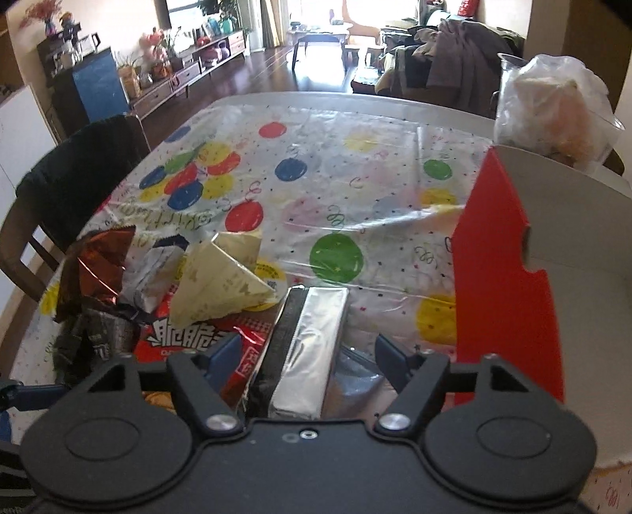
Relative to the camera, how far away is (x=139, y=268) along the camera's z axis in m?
0.230

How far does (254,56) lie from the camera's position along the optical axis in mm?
3465

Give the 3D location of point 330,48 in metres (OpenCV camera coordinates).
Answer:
(0.247, -2.720, 2.855)

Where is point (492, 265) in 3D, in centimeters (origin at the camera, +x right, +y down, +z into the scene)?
(11.4, -0.3, 15.9)

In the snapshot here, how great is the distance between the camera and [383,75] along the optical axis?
5.314 feet

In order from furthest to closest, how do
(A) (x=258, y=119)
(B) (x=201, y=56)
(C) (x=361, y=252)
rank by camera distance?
(B) (x=201, y=56) → (A) (x=258, y=119) → (C) (x=361, y=252)

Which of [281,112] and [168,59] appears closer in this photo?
[281,112]

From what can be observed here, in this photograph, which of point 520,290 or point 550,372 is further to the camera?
point 520,290

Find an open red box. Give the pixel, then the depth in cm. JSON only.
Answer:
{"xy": [502, 276], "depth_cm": 14.4}

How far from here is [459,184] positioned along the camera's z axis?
30.7 cm

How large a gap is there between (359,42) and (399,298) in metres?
4.299

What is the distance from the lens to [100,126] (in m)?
0.455

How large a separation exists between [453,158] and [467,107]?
151.3 cm

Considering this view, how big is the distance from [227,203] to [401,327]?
214 mm

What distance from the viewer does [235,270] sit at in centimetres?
17.9

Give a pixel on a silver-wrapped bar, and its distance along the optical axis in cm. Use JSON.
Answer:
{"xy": [316, 324], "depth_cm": 17.9}

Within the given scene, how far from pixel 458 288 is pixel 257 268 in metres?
0.164

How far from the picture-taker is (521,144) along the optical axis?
0.321 m

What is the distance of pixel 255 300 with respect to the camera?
0.599ft
